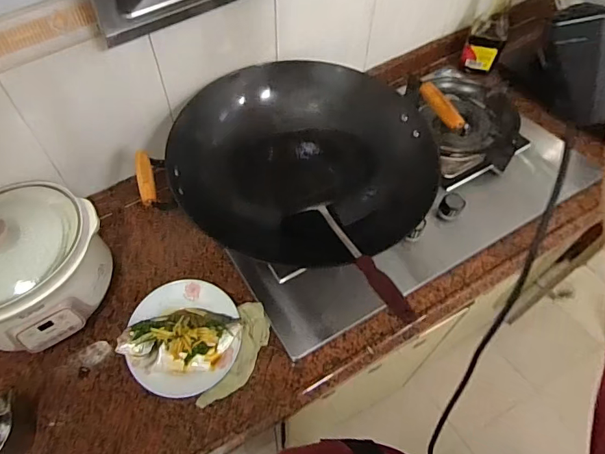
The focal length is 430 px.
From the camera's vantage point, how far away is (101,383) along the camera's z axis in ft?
2.368

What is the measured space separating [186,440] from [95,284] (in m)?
0.302

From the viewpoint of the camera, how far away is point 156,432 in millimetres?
687

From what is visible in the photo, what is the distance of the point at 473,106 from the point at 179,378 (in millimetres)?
812

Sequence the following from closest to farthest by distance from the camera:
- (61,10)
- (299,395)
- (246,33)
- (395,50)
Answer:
(61,10) < (299,395) < (246,33) < (395,50)

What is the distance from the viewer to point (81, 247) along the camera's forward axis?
0.663 meters

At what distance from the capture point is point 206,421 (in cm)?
69.6

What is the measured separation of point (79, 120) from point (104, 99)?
6.1 cm

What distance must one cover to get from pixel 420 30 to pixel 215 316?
848 mm

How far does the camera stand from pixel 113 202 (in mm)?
888

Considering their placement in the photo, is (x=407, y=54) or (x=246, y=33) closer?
(x=246, y=33)

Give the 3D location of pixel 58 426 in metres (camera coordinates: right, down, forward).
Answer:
(-0.404, 0.329, 0.679)

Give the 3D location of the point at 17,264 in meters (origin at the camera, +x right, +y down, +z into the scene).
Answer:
(-0.458, 0.061, 0.628)

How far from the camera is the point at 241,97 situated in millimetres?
739

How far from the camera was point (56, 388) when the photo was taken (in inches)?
27.95

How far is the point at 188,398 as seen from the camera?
70.9cm

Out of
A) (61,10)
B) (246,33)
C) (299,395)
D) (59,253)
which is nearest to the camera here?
(61,10)

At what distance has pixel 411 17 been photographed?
1.034 m

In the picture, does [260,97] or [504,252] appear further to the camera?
[504,252]

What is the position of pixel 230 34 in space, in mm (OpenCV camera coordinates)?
(-140, -367, 780)

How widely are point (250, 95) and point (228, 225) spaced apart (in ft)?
0.803

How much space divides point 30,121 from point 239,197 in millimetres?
397
